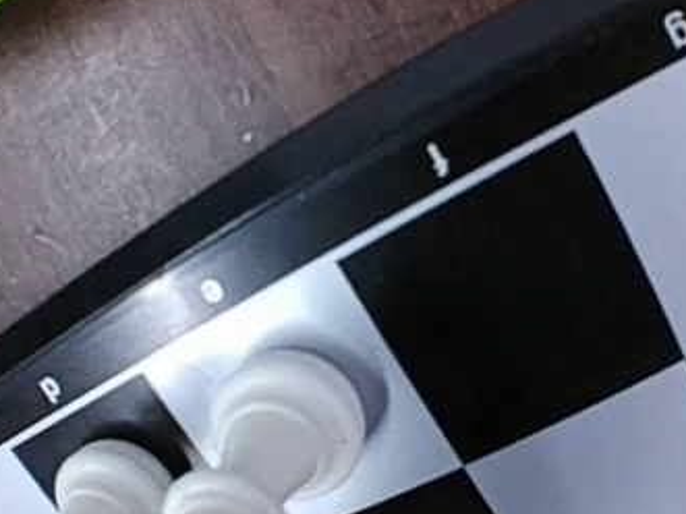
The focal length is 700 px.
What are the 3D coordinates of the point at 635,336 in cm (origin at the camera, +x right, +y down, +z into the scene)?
(3.5, 0.9, 7.9)

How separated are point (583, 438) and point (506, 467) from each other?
11 mm

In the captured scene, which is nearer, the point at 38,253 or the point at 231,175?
the point at 231,175

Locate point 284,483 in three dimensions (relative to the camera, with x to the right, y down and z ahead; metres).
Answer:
(-0.006, 0.024, 0.072)

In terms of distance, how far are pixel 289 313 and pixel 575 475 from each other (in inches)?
1.67

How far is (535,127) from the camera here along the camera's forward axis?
0.075 m

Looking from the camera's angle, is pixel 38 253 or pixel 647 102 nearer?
pixel 647 102

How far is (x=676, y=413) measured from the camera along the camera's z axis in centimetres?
8.0

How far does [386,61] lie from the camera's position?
9.2cm

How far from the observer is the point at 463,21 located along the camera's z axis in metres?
0.089

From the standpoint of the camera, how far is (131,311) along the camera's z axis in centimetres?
9.0

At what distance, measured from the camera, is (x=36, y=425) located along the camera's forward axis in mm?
99

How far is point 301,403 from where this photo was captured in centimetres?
8.0

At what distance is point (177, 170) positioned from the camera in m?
0.101

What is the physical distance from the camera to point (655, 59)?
70 mm

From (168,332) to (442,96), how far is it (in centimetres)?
4.5

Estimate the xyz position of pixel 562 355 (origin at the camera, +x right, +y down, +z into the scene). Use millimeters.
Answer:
(26, 12, 81)

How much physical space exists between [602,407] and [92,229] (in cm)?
7.9

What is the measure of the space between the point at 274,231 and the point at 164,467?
39 mm

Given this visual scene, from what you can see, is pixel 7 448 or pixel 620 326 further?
pixel 7 448

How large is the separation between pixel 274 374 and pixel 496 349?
27 millimetres
